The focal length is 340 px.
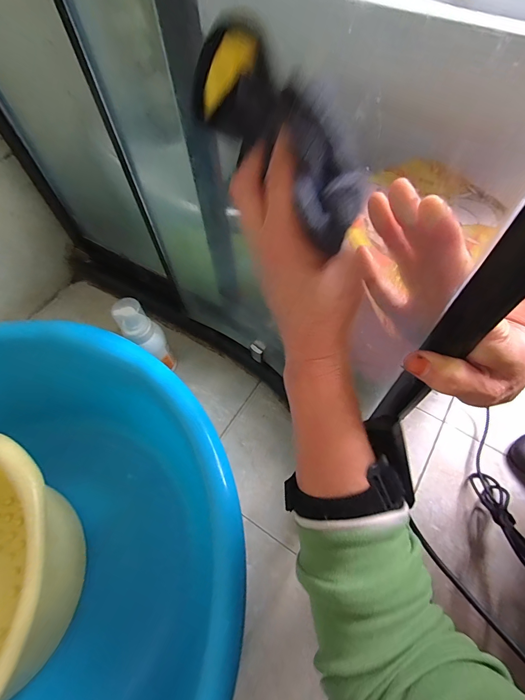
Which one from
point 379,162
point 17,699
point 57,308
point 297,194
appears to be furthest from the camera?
point 57,308

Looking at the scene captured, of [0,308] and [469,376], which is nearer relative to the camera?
[469,376]

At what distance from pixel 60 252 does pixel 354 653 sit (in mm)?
785

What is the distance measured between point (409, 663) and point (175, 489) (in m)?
0.416

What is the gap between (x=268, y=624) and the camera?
44.0 cm

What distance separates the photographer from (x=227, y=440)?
56.3 centimetres

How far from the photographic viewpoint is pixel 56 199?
598 millimetres

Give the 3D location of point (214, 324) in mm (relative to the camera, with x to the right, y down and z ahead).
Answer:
(-85, -44, 596)

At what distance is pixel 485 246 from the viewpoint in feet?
1.448

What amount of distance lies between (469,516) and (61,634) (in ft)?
1.962

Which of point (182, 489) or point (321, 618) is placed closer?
point (321, 618)

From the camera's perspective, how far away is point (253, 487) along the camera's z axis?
0.525 meters

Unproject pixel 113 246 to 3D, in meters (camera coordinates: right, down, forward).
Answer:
(-0.276, -0.192, 0.629)

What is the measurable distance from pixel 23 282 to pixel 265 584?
2.231 feet

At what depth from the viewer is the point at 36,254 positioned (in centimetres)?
66.0

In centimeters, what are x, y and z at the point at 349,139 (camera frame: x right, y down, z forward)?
(14.1, -34.1, 55.0)

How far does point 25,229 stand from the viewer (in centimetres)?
62.2

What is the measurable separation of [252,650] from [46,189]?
29.95 inches

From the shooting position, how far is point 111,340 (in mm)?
432

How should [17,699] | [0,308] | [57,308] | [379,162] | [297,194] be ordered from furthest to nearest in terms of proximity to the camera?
[57,308]
[0,308]
[379,162]
[17,699]
[297,194]

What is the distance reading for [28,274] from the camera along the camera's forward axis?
2.174 ft

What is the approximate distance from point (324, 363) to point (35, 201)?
65.7 cm

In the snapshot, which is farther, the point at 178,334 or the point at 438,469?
the point at 178,334
